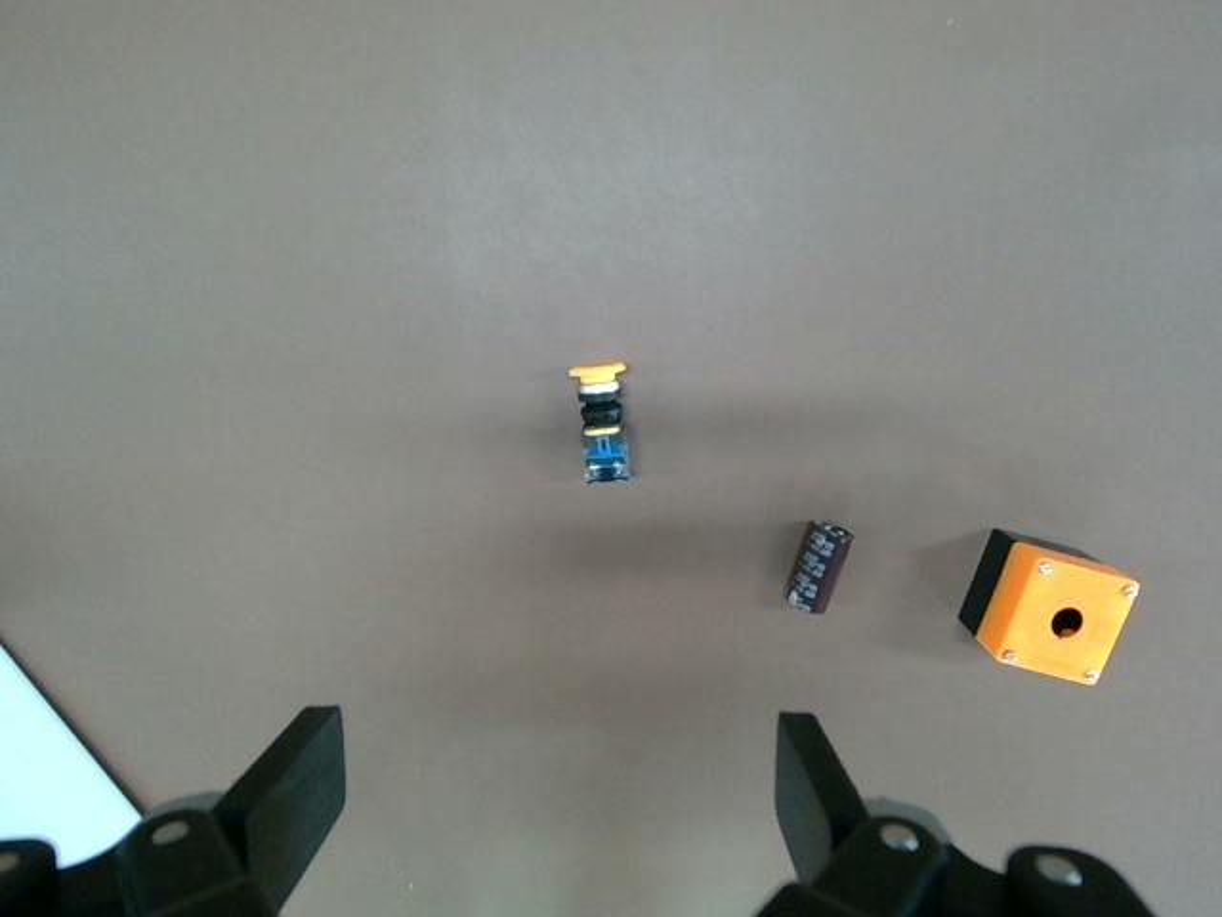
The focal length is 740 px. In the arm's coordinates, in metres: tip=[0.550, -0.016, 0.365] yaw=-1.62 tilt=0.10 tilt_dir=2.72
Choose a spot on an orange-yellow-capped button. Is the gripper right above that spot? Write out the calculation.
Orange-yellow-capped button: at (602, 426)
Where the gripper would land: (612, 446)
Offset right in the picture: about -0.007 m
Offset up in the picture: about 0.013 m
Picture right, in the arm's axes = (cos(yaw), sin(yaw)) = (cos(-1.62), sin(-1.62)) = (-0.049, -0.999)
Picture up, in the arm's axes = (-sin(yaw), cos(yaw)) = (0.999, -0.049)
Move = offset right * picture right + offset up * picture up = -0.007 * (-0.049, -0.999) + 0.013 * (0.999, -0.049) = (0.013, 0.006) m
Target = tip + move = (0.550, -0.016) + (0.013, 0.006) = (0.563, -0.010) m
Length of the move = sqrt(0.013^2 + 0.006^2) = 0.014 m
Lined up (within 0.02 m)? 0.014 < 0.02, so yes
